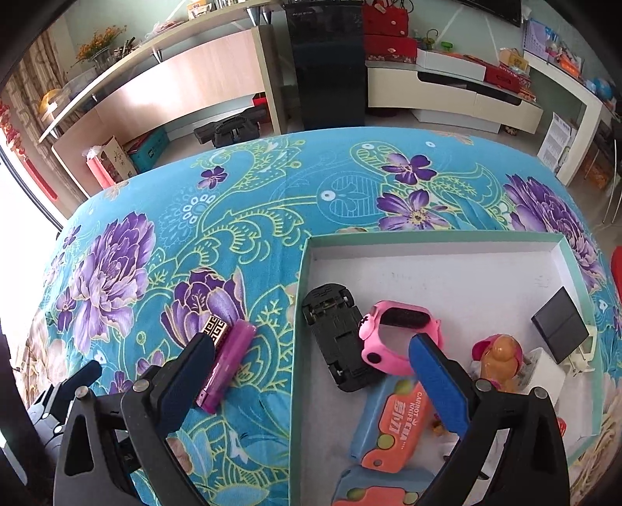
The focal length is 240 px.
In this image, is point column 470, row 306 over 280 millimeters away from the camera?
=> Nope.
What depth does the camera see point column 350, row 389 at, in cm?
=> 13.0 centimeters.
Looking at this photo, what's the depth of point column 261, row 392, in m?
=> 0.156 meters.
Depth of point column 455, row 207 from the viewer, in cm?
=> 21.5 centimeters.
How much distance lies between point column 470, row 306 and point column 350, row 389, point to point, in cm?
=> 12.0 centimeters.
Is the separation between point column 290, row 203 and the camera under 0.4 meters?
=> Yep.
